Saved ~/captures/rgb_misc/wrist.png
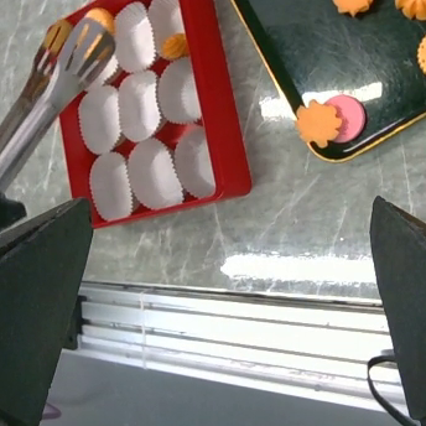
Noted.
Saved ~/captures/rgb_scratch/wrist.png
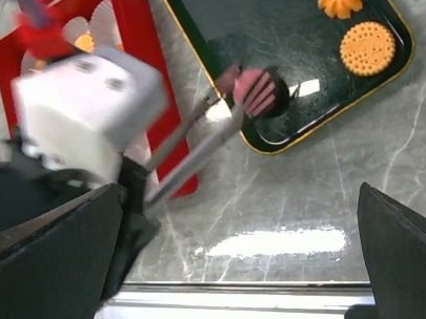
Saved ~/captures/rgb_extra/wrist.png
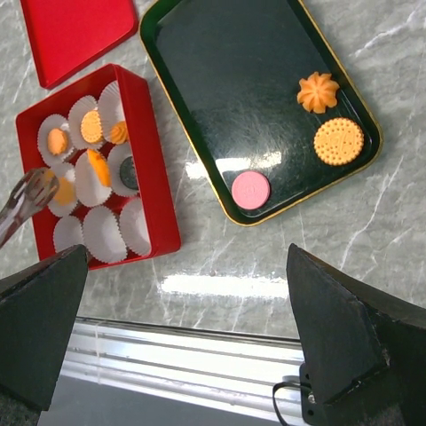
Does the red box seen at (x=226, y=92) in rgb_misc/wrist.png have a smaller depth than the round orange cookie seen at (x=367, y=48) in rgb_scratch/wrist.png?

no

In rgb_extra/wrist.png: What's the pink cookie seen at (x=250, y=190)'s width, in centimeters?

roughly 4.6 centimetres

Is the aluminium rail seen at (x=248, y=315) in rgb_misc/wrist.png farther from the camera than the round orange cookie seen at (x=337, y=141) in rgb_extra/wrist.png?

yes

